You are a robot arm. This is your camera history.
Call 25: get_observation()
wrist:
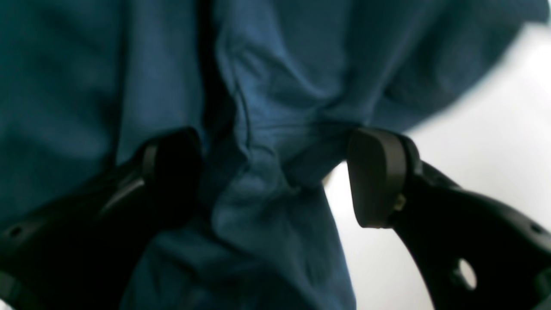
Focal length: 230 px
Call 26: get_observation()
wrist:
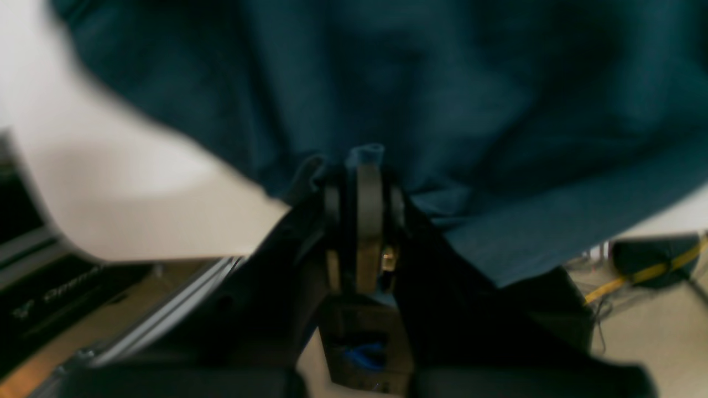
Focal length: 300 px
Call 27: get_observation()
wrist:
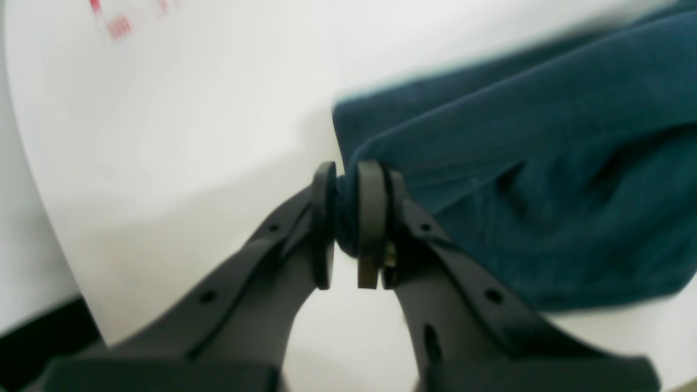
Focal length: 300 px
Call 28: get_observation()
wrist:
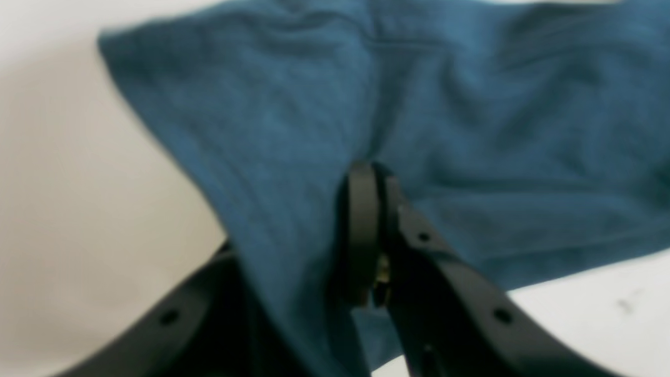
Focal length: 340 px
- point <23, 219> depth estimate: 167 mm
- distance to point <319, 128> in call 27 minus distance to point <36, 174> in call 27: -100 mm
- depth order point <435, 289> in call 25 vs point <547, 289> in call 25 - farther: Point <435, 289> in call 25
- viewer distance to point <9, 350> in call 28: 178 mm
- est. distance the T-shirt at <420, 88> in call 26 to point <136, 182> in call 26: 201 mm
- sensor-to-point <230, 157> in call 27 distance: 213 mm
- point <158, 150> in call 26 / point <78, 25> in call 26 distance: 73 mm
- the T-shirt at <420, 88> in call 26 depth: 129 mm
